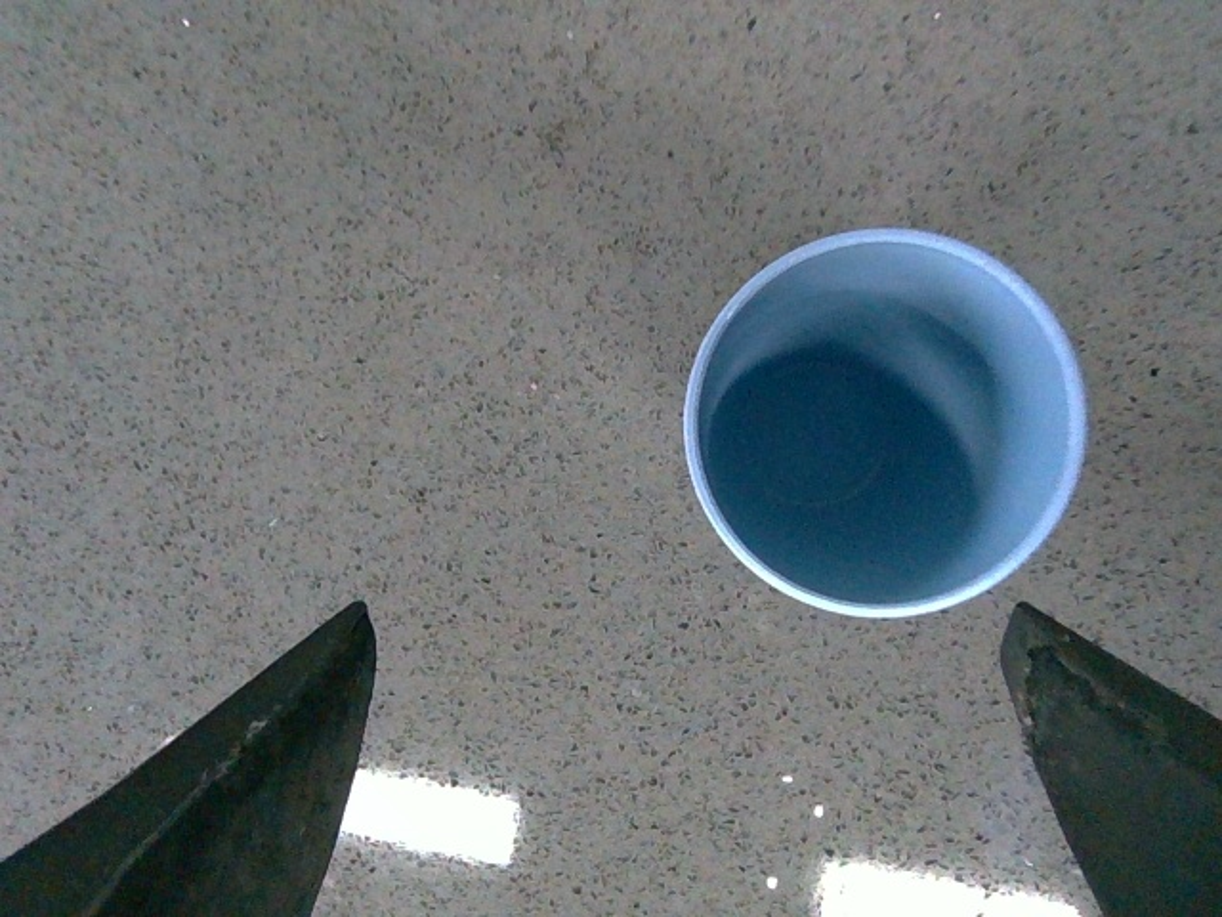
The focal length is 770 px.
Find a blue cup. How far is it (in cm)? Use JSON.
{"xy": [884, 411], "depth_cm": 24.8}
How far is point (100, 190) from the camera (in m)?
0.288
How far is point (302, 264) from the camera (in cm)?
27.6
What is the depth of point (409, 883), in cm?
27.0
